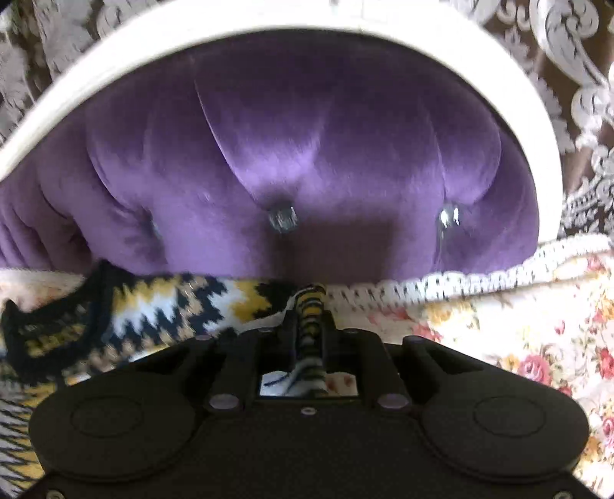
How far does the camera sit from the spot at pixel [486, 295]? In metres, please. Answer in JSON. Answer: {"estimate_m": 0.149}
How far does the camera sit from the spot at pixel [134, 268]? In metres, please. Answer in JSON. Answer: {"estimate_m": 0.176}
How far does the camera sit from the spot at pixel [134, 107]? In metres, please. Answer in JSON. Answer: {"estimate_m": 0.122}
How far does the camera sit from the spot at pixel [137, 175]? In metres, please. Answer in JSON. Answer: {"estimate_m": 0.138}
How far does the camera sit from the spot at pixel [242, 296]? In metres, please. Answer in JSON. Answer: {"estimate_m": 0.156}
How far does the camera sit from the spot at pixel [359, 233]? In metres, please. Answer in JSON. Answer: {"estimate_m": 0.144}
